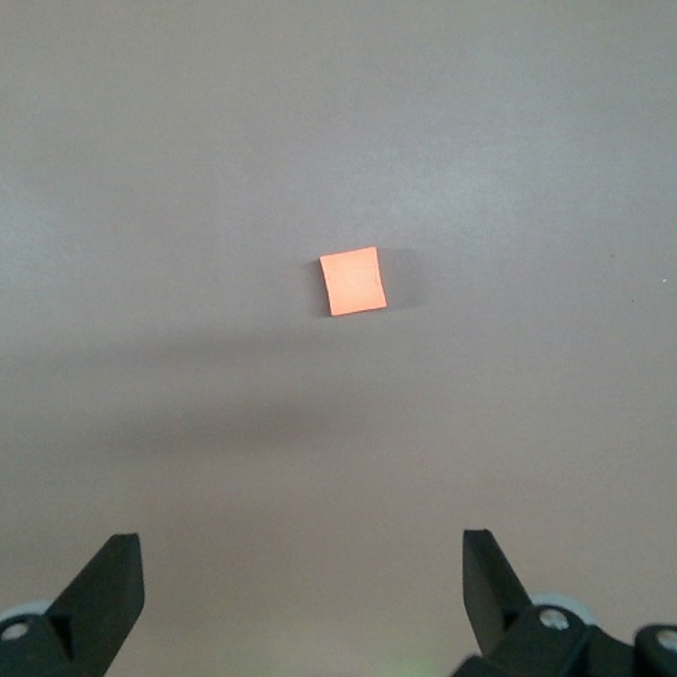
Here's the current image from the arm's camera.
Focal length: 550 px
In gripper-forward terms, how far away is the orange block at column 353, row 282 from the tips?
42.8 cm
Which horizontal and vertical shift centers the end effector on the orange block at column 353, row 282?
3.0 cm right, then 7.2 cm up
